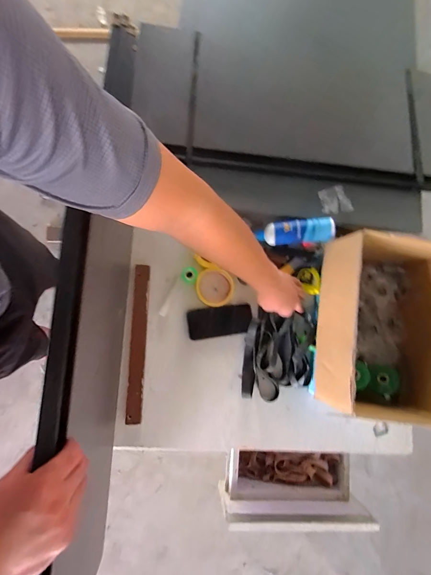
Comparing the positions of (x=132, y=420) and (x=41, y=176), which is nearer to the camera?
(x=41, y=176)

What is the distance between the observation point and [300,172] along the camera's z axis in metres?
0.694

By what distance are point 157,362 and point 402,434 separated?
0.629 metres

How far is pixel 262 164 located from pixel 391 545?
6.032ft

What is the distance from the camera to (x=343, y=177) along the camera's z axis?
0.717 metres

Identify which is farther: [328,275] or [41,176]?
[328,275]

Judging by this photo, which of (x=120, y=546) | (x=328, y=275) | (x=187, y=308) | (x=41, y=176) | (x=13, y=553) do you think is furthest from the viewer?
(x=120, y=546)

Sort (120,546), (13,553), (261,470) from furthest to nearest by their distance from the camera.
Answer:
(120,546), (261,470), (13,553)

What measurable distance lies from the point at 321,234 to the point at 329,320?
8.49 inches

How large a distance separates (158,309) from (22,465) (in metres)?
0.400

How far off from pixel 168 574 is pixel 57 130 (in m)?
1.679

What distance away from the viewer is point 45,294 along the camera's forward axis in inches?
51.00

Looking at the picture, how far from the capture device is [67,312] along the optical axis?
1.191 feet

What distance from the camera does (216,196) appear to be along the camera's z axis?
1.141ft

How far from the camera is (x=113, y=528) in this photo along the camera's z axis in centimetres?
121.7

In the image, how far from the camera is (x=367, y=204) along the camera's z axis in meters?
0.752

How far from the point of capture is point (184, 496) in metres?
1.322

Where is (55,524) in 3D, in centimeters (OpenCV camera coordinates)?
(-16.4, 24.3, 29.3)

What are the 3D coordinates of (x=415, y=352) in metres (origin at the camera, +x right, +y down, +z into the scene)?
(0.486, 0.157, 0.694)

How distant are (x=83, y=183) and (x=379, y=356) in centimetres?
74.2

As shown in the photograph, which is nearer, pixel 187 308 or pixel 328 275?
pixel 328 275

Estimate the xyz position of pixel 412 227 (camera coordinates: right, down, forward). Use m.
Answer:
(0.505, -0.154, 0.733)

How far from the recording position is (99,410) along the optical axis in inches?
25.40
